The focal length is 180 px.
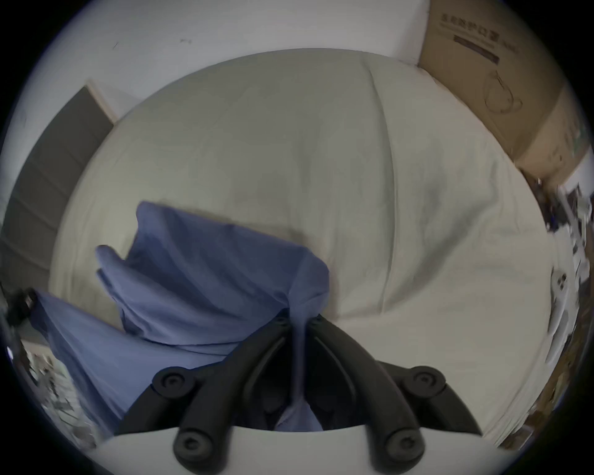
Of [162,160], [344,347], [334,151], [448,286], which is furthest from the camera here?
[162,160]

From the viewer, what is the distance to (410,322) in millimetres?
96

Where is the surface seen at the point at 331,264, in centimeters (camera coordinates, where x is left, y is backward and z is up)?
(-2.3, -11.5, -1.8)

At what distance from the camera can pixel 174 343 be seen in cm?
11.6

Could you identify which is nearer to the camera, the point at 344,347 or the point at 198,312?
the point at 344,347

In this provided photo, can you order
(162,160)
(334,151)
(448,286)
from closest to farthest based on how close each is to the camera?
(448,286) → (334,151) → (162,160)

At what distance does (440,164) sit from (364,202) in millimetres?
120

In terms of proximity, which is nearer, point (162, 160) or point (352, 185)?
point (352, 185)

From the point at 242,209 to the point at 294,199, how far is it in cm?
4.3

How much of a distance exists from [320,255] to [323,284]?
0.020 meters

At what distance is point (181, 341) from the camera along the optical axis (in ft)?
0.375

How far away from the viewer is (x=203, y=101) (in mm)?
236

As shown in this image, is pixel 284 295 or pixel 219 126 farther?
pixel 219 126

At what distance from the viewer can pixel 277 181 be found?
143 mm

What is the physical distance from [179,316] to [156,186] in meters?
0.151

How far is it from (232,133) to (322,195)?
0.460 feet

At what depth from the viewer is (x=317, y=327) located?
0.082 meters

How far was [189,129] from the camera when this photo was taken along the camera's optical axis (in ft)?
0.649

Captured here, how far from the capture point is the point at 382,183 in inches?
5.30

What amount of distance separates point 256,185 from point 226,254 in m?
0.063

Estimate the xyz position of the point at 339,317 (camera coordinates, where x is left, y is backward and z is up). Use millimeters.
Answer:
(-27, -103, -51)

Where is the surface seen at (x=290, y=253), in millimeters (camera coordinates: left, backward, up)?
(4, -119, -11)

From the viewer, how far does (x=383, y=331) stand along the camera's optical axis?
96 millimetres
